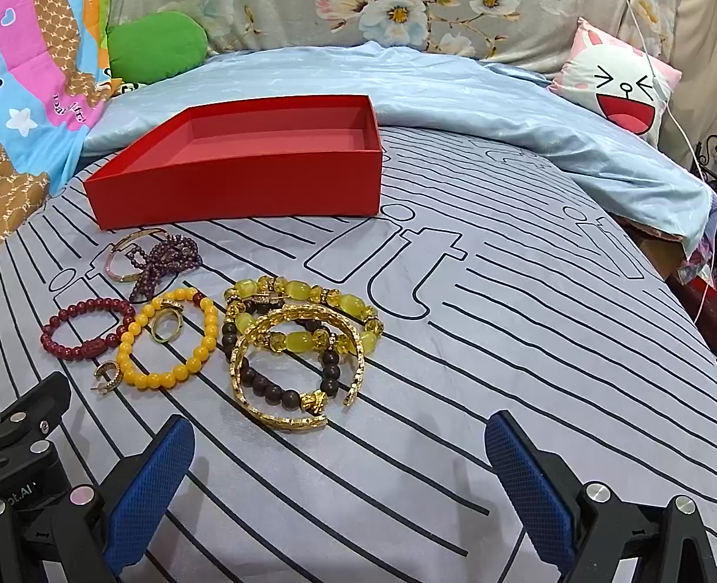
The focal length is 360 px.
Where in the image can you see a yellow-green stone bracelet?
(298,288)

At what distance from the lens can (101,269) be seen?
8.52 inches

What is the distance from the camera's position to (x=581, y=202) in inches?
12.72

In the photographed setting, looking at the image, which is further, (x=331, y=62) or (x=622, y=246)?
(x=331, y=62)

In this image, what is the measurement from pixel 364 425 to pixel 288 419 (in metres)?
0.032

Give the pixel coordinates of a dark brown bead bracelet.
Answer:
[292, 386]

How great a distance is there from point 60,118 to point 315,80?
0.475 m

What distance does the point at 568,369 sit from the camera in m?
0.163

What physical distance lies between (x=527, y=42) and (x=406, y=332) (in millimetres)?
1252

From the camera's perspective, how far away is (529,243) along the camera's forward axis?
0.247 metres

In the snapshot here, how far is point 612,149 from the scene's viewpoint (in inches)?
17.61

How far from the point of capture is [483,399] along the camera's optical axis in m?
0.151

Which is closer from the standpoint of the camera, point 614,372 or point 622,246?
point 614,372

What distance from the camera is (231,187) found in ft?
0.782

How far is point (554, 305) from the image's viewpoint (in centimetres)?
19.8

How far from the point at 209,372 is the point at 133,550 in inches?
4.22

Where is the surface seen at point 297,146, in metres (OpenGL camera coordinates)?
(-0.067, 0.165, -0.382)

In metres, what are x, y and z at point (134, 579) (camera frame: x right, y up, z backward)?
(-0.081, -0.104, -0.081)

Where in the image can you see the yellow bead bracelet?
[167,340]

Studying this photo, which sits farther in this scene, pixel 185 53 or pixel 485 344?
pixel 185 53
